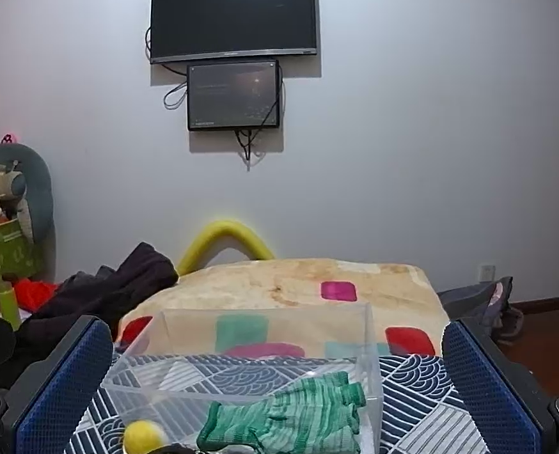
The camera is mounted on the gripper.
Point (207, 98): less than 0.7 m from camera? Write 1 for yes and 0 for no. Answer: 0
At which pixel can you see any box, and how far away, in m? If something is missing from the image, reply "none". Answer: (247, 363), 0.5 m
From the camera's point of view, which is nearer: point (253, 137) or point (236, 368)? Reply in plain English. Answer: Checking point (253, 137) against point (236, 368), the one with less depth is point (236, 368).
